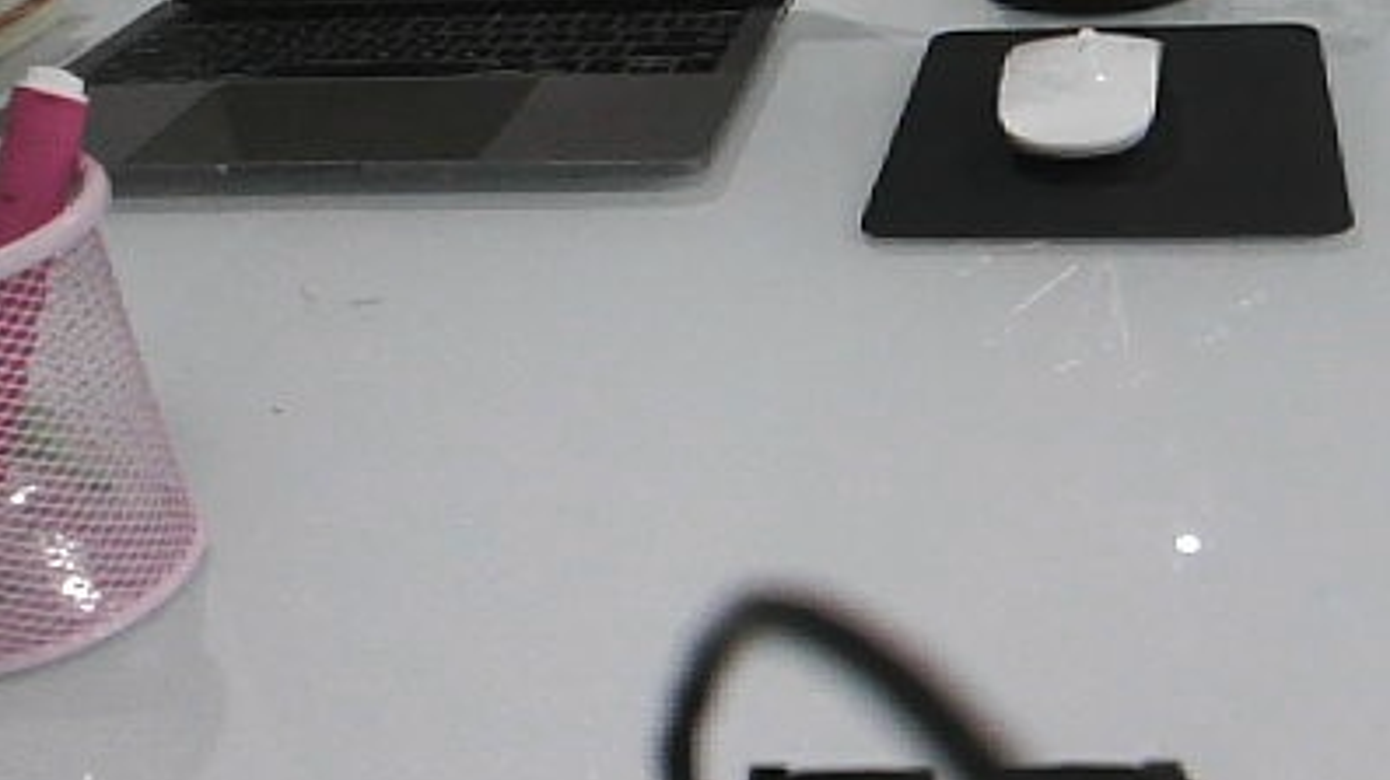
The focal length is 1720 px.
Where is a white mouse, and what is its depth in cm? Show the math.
Location: (1076, 96)
Opposite edges: (999, 92), (1153, 92)
Size in pixels = 1153 - 999 = 154 px
Actual size ~ 5.6 cm
Distance from the camera = focal length * actual size / size in pixels = 1720 * 5.6 / 154 = 62.5 cm
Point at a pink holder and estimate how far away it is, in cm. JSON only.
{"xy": [12, 508], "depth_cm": 39.0}
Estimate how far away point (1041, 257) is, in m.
0.560
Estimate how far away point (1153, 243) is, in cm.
56.5
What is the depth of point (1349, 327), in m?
0.509
